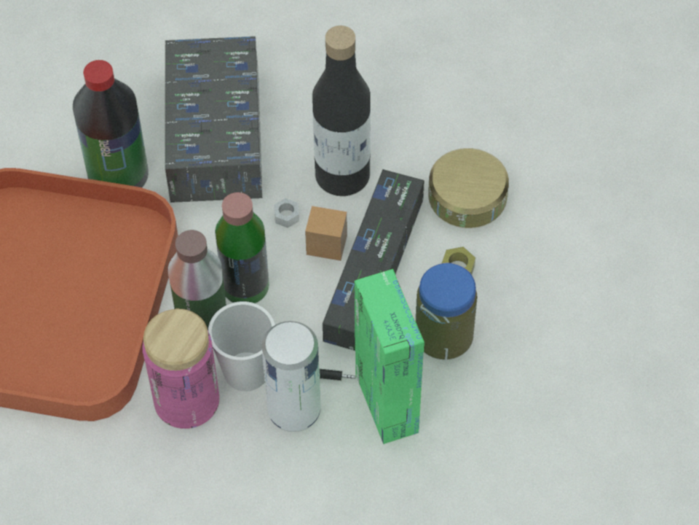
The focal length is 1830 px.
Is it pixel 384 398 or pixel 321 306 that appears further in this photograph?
pixel 321 306

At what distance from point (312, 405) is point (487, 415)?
0.589 feet

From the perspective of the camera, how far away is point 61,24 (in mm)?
2093

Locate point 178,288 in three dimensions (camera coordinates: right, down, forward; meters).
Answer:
(-0.166, 0.025, 1.778)

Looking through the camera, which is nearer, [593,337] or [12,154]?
[593,337]

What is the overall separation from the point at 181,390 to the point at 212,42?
44.1 centimetres

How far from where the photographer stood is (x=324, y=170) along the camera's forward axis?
1936mm

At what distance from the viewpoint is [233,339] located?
6.022 ft

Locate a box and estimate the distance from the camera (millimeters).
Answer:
[374, 249], 1882 millimeters

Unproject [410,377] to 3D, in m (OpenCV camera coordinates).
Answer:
(0.057, 0.107, 1.706)

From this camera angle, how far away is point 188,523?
176.2 cm

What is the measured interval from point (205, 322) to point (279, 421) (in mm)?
125

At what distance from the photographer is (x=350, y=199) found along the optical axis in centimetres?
196.2

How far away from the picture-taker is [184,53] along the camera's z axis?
198.8cm

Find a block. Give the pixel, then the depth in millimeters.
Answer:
(326, 232), 1885 millimeters

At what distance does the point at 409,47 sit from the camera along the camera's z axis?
2.072 meters

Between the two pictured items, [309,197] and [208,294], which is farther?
[309,197]

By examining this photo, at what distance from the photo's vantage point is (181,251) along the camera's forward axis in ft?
5.716

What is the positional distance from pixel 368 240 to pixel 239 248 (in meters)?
0.153
